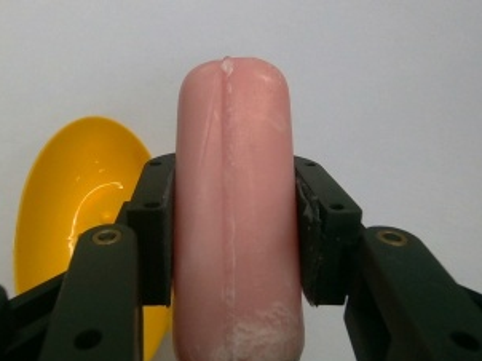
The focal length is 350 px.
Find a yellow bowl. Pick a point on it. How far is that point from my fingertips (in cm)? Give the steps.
Where the fingertips would meet: pixel (222, 176), depth ≈ 10.8 cm
Yellow bowl: pixel (72, 208), depth ≈ 18.9 cm
Ahead = object depth - fingertip depth = 18.9 - 10.8 = 8.1 cm
Right of the fingertips ≈ -7.9 cm
Down from the fingertips ≈ 1.4 cm
Distance = √(ahead² + right² + down²) = √(8.1² + (-7.9)² + 1.4²) = 11.4 cm
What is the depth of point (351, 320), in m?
0.079
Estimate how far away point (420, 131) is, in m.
0.251
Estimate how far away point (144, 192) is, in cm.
8.7
